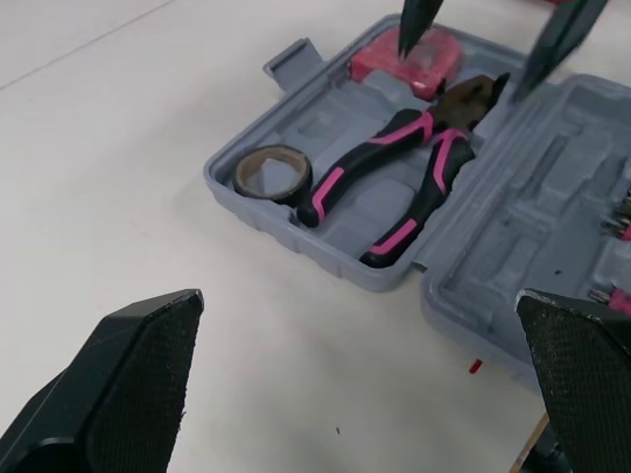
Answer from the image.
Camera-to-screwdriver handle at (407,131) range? 25.4 centimeters
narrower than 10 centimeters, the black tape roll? Yep
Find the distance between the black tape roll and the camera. 25.8 centimeters
